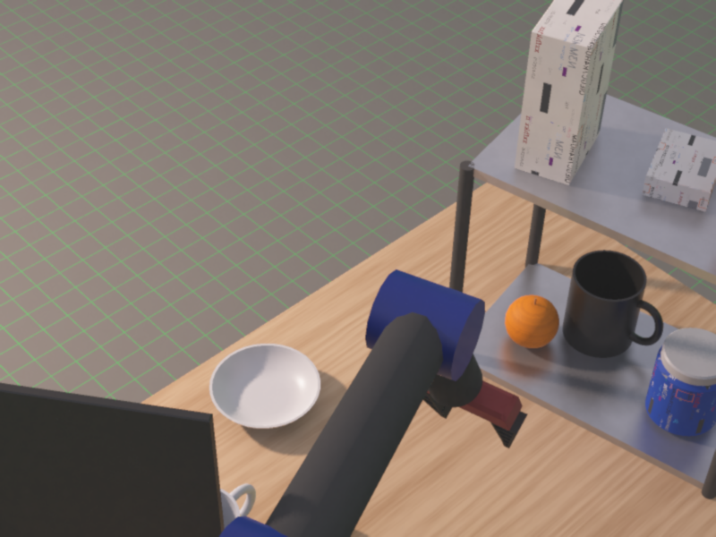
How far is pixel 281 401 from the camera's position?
1.513m

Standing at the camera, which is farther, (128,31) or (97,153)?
(128,31)

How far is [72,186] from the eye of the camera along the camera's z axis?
2740 millimetres

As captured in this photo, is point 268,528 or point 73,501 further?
point 73,501

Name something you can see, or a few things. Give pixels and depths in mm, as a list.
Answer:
- jar (684, 383): 1417 mm
- bowl (265, 386): 1529 mm

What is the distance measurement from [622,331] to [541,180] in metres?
0.282

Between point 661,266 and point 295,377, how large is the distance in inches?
49.78

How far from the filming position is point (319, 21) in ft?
10.510

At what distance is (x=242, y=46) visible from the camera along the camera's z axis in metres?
3.119

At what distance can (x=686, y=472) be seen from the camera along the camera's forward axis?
4.718 ft

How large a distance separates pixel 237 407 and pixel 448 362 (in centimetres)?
49.0

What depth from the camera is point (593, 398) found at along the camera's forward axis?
151.3 centimetres

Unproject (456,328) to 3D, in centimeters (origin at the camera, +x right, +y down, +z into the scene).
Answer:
(8.2, 4.9, 106.6)

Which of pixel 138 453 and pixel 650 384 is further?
pixel 650 384

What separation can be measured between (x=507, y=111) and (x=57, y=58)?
3.528 ft

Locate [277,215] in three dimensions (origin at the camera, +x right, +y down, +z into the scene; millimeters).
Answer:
(-167, -111, 2684)

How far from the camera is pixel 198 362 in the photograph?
2.389m

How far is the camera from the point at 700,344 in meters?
1.438
